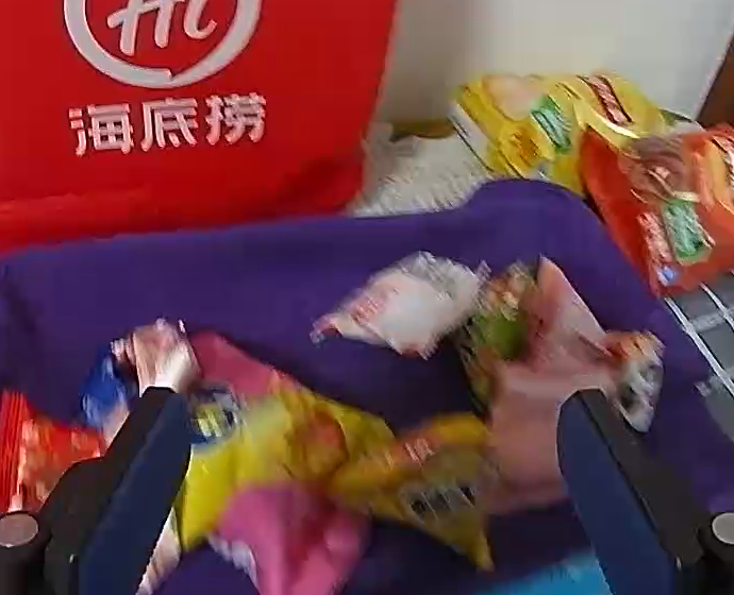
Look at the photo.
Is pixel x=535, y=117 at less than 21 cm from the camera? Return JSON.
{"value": false}
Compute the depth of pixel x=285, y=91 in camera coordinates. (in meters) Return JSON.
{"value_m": 0.300}
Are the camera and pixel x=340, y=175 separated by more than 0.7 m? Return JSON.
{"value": false}
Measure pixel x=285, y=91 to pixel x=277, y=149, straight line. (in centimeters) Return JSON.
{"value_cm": 3.5}
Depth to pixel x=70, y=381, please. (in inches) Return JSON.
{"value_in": 11.1}
